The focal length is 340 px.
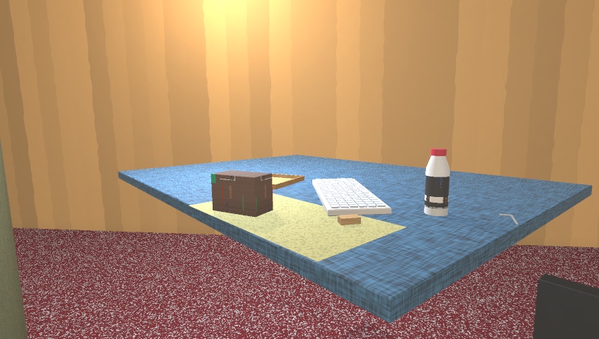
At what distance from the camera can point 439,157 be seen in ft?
2.158

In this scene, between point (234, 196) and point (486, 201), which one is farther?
point (486, 201)

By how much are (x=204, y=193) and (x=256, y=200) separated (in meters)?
0.291

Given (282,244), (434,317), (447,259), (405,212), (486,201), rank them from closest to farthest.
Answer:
(447,259)
(282,244)
(405,212)
(486,201)
(434,317)

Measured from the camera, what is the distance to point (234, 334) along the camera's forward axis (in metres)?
1.735

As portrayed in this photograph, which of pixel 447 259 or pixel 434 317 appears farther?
pixel 434 317

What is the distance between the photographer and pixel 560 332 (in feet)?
4.924

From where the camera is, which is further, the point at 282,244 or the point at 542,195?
the point at 542,195

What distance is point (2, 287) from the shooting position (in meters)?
0.658

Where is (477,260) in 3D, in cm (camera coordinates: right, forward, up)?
(26.0, 49.2, -13.3)

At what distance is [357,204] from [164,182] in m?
0.684

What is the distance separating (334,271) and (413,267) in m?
0.104

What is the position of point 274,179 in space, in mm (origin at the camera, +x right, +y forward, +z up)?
(-83, 1113, -32)

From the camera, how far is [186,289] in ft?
7.271

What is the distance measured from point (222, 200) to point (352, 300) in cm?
39.5

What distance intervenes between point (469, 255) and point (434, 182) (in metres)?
0.209

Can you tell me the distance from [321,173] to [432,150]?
1.988ft

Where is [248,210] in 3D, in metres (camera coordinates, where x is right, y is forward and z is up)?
(-0.102, 0.682, -0.082)

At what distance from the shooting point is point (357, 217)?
622 millimetres

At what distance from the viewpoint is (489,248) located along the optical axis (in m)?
0.518

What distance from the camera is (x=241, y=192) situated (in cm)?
68.6

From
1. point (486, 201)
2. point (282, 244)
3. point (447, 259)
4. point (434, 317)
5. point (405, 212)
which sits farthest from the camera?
point (434, 317)

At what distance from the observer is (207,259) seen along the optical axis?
269.4 centimetres
